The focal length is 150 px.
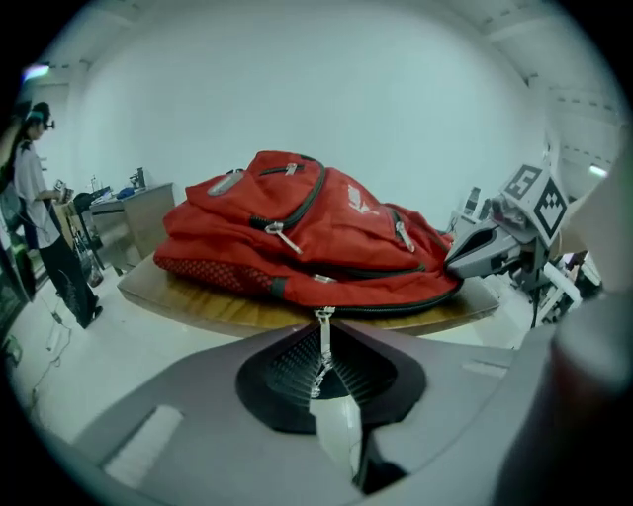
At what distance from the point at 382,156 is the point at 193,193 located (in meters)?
1.07

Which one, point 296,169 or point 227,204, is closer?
point 227,204

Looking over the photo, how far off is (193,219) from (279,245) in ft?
0.34

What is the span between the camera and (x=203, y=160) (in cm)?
83.0

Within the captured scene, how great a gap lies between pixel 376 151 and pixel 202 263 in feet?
3.58

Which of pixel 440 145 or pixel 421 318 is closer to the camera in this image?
pixel 421 318

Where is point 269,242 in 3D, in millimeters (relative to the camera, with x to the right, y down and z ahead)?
(-47, -9, 140)

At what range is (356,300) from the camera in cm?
13.9

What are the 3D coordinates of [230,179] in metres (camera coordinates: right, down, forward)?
(-0.116, -0.097, 0.171)

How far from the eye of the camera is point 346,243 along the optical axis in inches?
6.14

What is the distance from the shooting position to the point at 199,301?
128mm

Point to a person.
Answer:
(40, 207)

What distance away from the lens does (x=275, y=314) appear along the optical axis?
0.13 meters

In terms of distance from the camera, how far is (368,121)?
72.7cm

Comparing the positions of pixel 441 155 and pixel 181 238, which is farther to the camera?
pixel 441 155

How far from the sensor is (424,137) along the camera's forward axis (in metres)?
0.75

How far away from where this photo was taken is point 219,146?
791 mm

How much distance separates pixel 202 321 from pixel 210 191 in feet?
0.49
